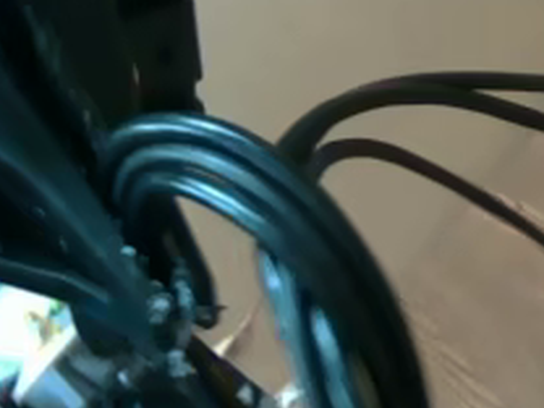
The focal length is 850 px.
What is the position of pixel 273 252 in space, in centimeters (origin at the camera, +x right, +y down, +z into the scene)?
(0.1, 0.7, 11.9)

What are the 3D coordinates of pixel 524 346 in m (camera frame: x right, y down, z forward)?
(0.222, 0.125, 0.718)

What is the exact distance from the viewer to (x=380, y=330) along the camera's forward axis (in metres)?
0.11

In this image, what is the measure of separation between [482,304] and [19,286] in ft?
2.28

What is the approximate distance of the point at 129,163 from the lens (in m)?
0.15

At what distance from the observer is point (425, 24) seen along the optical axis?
100.6 centimetres

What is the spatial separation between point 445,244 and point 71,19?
34.31 inches

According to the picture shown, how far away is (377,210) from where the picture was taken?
41.17 inches

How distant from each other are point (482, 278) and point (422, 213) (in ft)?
0.63

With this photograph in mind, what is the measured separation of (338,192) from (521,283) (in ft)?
0.98

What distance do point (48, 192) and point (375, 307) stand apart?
0.251 feet

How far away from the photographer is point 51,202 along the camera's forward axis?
16.4 cm

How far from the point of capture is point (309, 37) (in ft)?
3.27

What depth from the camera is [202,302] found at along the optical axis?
158mm

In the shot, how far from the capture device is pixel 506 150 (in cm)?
104.8

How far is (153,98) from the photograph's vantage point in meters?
0.23

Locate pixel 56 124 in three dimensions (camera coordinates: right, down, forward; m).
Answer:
(-0.041, -0.015, 0.172)
